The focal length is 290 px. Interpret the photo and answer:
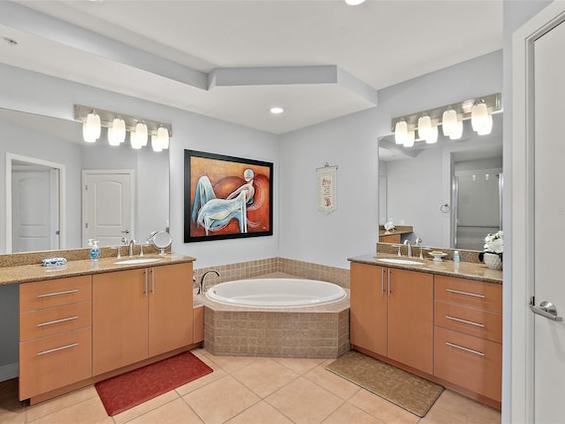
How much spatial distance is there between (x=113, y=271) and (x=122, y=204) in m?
0.78

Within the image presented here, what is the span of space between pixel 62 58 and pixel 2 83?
0.54m

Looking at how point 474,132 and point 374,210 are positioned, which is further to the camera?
point 374,210

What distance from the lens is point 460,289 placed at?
209cm

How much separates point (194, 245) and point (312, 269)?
4.92 ft

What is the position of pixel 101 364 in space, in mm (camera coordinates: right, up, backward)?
(-1369, -1157, -2182)

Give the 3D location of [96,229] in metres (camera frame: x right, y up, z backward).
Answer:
(-1.70, -0.16, -2.64)

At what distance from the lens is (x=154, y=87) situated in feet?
8.59

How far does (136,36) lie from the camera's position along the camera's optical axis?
6.92 feet

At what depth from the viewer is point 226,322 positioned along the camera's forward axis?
2640 mm

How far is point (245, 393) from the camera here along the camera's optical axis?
210cm

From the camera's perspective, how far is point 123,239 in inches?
110

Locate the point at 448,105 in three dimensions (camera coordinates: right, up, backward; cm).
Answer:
(147, 95, -262)

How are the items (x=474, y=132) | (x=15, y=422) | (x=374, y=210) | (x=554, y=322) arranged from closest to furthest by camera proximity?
1. (x=554, y=322)
2. (x=15, y=422)
3. (x=474, y=132)
4. (x=374, y=210)

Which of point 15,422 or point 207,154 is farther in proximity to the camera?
point 207,154

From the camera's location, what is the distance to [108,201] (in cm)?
269

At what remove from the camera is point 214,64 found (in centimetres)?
253

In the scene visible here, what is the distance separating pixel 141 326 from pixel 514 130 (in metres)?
2.80

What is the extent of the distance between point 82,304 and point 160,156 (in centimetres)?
156

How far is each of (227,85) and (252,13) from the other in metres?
0.78

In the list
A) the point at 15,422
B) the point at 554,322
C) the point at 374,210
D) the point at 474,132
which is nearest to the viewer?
the point at 554,322

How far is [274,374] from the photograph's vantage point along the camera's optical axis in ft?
7.69

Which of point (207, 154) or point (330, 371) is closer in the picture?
point (330, 371)
